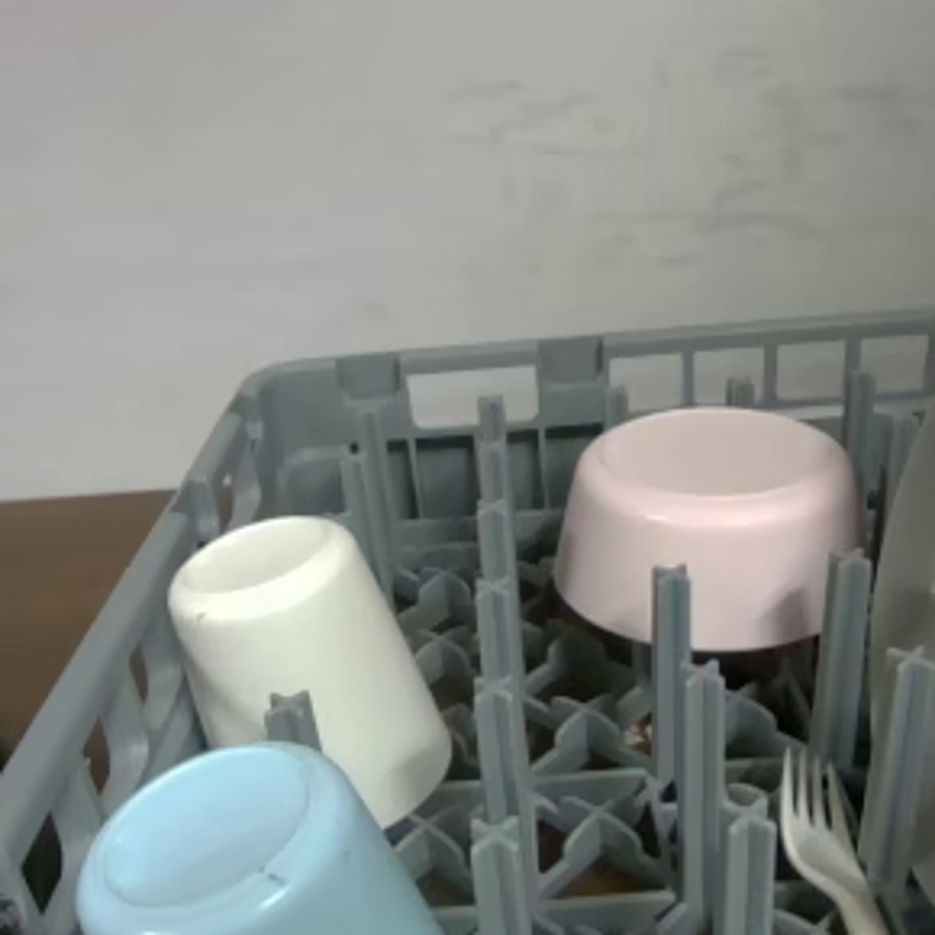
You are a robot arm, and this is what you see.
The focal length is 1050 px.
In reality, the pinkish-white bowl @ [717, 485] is 9.7 centimeters wide.
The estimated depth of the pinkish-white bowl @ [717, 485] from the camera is 35.4 centimeters.
